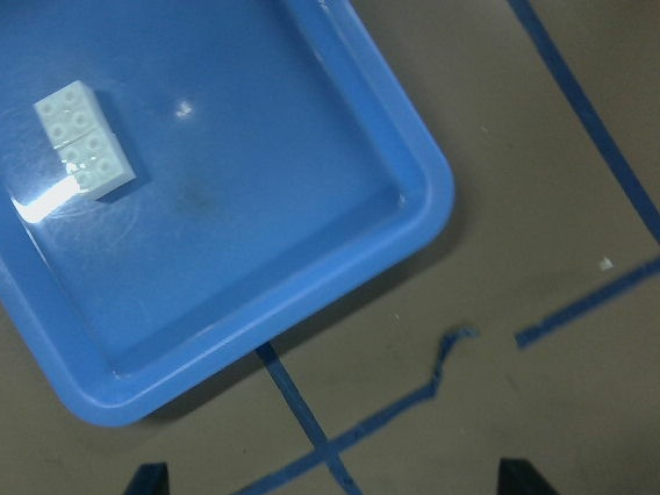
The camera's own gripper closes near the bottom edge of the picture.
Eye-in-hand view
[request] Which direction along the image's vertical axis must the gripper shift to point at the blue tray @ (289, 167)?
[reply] Up.
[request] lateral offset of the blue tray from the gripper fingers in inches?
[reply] Left by 0.5 in.
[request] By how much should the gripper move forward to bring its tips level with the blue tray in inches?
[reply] Roughly 7.4 in.
